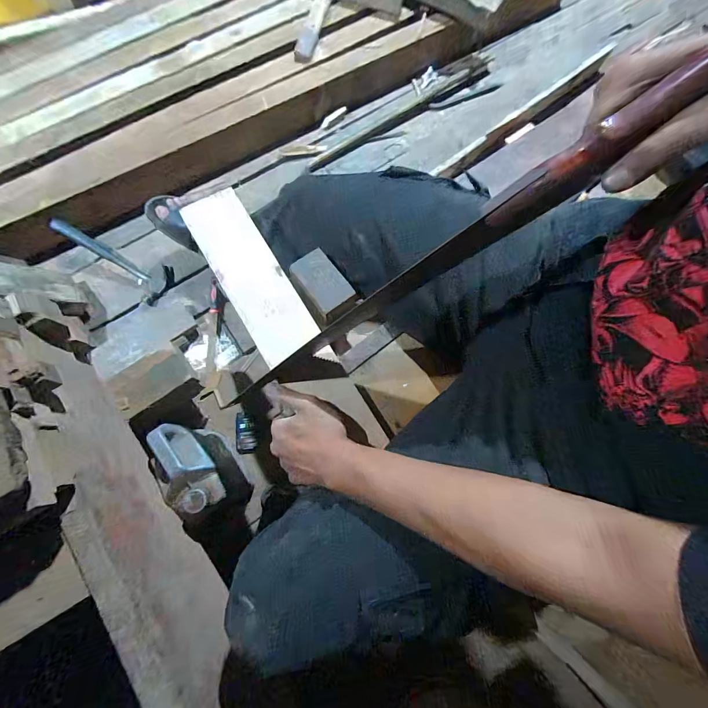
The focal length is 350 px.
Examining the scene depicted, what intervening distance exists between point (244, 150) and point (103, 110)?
378mm

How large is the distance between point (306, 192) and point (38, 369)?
441 mm

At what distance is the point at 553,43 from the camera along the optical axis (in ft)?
4.18

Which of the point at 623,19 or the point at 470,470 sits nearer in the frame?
the point at 470,470

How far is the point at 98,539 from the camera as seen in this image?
455mm

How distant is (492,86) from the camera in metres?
1.22

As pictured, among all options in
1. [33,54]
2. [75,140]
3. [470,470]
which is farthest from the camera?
[33,54]

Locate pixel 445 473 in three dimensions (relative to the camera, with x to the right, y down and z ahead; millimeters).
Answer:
(84, 111, 327)

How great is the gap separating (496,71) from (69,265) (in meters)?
1.51

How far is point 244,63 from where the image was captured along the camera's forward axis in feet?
3.52

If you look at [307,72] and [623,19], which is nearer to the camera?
[307,72]

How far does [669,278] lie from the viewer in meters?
0.25

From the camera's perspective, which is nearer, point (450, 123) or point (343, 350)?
point (343, 350)

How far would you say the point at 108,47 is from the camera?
1036 millimetres

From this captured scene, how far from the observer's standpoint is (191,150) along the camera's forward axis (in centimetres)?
104.2

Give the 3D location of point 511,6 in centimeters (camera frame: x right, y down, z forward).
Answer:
(54.5, -119.9, 122.0)

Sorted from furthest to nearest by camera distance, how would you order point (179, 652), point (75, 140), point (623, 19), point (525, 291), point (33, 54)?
point (623, 19) > point (33, 54) > point (75, 140) > point (179, 652) > point (525, 291)

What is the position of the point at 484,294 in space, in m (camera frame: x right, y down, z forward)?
(0.153, -0.070, 0.415)

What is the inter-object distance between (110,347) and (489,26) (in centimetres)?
155.9

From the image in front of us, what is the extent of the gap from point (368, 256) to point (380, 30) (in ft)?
3.61

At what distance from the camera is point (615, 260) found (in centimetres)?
29.0

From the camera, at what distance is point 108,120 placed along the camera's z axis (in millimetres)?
993

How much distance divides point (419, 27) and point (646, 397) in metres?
1.39
